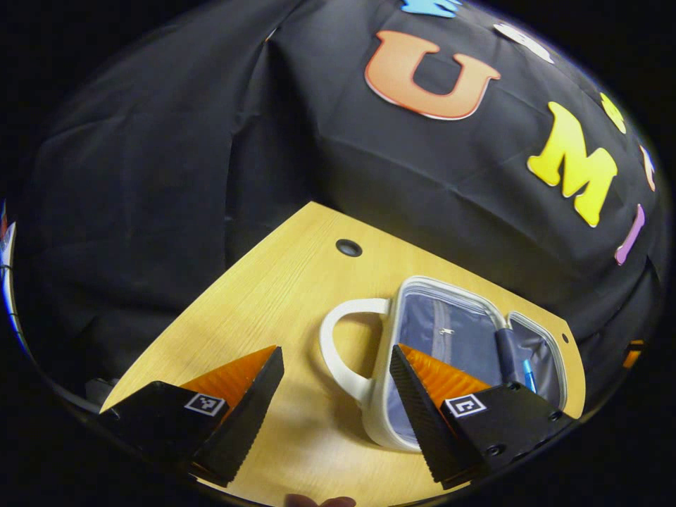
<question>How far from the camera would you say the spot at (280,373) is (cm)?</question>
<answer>12.8</answer>
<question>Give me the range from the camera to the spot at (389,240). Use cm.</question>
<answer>50.7</answer>
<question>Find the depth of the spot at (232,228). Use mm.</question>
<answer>574</answer>
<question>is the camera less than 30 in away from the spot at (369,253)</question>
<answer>yep</answer>
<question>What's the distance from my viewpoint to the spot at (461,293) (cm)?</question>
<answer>30.2</answer>
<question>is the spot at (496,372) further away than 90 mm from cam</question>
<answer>yep</answer>
